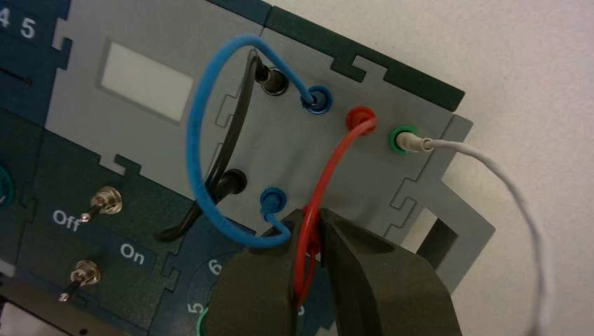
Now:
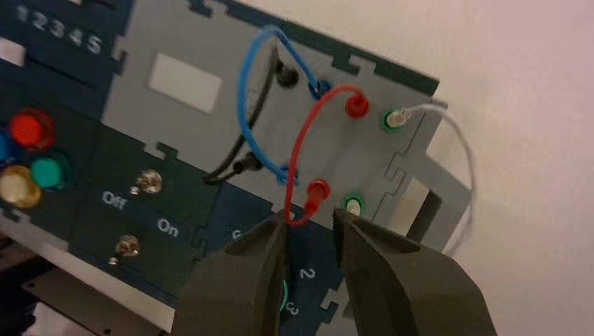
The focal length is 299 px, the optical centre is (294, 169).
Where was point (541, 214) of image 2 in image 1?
[555, 233]
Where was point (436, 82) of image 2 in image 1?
[461, 95]
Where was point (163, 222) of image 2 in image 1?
[126, 247]
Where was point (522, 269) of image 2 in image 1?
[528, 290]
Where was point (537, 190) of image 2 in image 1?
[553, 207]
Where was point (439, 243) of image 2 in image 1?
[450, 282]
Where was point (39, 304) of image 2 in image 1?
[7, 306]
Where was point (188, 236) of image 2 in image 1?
[156, 265]
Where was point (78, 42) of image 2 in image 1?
[4, 23]
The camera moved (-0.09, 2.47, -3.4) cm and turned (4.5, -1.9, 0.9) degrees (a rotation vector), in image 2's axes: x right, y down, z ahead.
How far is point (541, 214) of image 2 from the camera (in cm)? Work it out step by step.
Match in image 1: (555, 233)
Lens distortion: small
With the camera's turn undone = (555, 233) rotated by (-4.5, 1.9, -0.9) degrees = (580, 256)
Parallax in y = 256 - 214 = 42 px
Pixels from centre = 256 - 169 = 87 px
Depth = (focal length * move down - pixels from centre * move ahead) / parallax = (299 * 2.47 - 87 * (-3.4)) / 42 = (738.53 - (-295.8)) / 42 = 1034.33 / 42 = 24.6 cm
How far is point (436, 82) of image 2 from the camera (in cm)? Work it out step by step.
Match in image 1: (461, 95)
Lens distortion: small
With the camera's turn undone = (461, 95) rotated by (-4.5, 1.9, -0.9) degrees = (470, 116)
Parallax in x = 470 - 436 = 34 px
Pixels from centre = 470 - 294 = 176 px
Depth = (focal length * move right - pixels from centre * move ahead) / parallax = (299 * (-0.09) - 176 * (-3.4)) / 34 = (-26.91 - (-598.4)) / 34 = 571.49 / 34 = 16.8 cm
